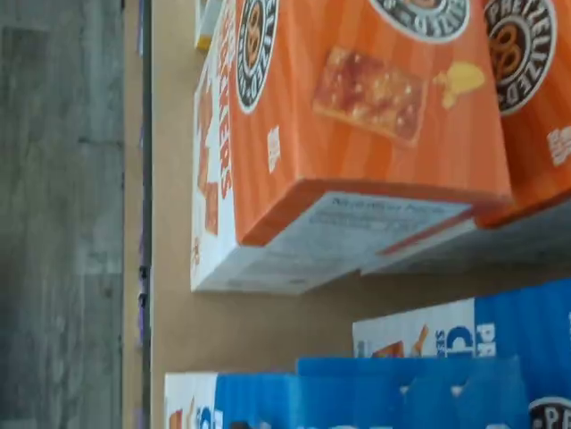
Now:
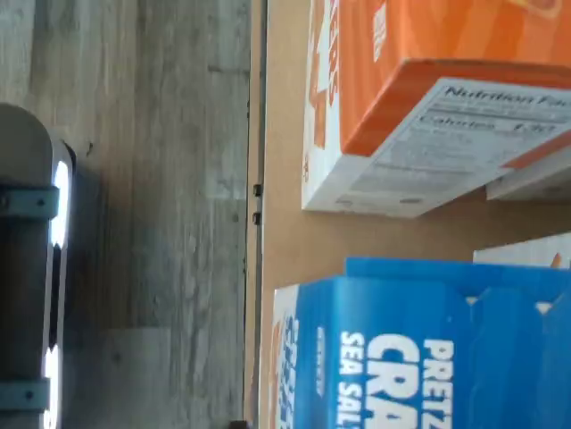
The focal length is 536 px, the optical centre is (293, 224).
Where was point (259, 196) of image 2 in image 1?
[145, 278]
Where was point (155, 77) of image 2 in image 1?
[19, 148]
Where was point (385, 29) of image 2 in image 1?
[279, 148]
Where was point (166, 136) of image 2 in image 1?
[31, 209]
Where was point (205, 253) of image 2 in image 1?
[75, 333]
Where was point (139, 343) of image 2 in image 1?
out of view
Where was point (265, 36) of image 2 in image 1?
[150, 124]
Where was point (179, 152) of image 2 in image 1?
[46, 226]
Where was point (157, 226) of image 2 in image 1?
[19, 307]
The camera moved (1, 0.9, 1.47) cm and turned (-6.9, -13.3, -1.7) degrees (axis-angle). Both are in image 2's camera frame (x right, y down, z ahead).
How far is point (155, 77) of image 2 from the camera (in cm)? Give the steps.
Same point in image 1: (19, 148)
Lens distortion: small
Without the rotation = (19, 148) rotated by (6.9, 13.3, 1.7) degrees = (160, 84)
Parallax in y = 84 − 77 = 7 px, too small to triangulate
Estimated depth ≈ 108.5 cm
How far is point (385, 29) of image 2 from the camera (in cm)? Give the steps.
Same point in image 1: (279, 148)
Lens distortion: small
Without the rotation = (279, 148) rotated by (6.9, 13.3, 1.7) degrees = (410, 79)
Parallax in y = 79 − 29 = 50 px
Pixels from centre = 79 − 224 = -145 px
Depth = (focal length × move down − pixels from centre × move ahead) ÷ parallax = (536 × 0.9 − (-145) × 1.47) ÷ 50 = (482.4 − (-213.15)) ÷ 50 = 695.55 ÷ 50 = 13.9 cm
